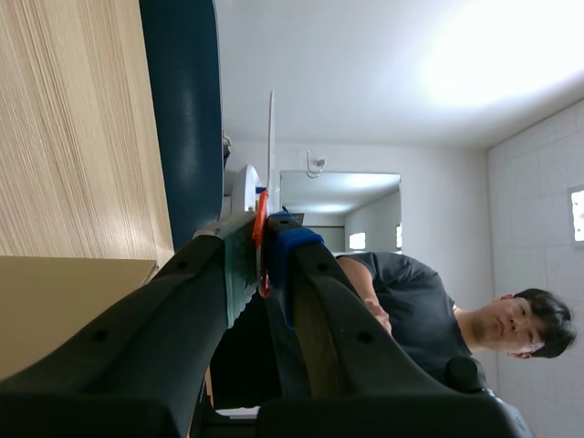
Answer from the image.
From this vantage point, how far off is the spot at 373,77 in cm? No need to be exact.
187 centimetres
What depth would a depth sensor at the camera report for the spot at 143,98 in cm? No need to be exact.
44 centimetres
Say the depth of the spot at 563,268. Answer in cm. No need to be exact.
210 centimetres
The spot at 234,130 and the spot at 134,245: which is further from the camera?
the spot at 234,130
